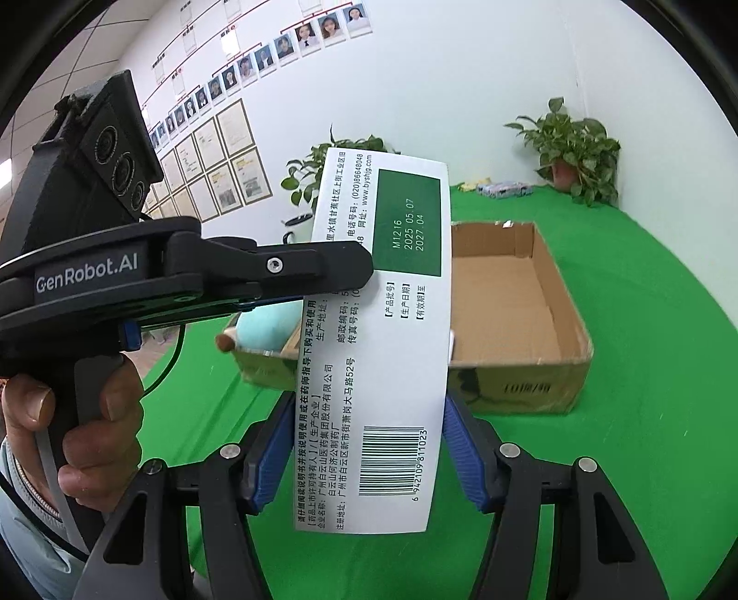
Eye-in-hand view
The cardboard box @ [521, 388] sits 22.3 centimetres from the camera.
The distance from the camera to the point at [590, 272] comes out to 40.8 centimetres.
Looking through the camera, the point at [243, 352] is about 32.2 centimetres away.
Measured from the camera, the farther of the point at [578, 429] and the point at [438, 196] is the point at [578, 429].
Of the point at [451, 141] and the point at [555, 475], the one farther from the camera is the point at [451, 141].
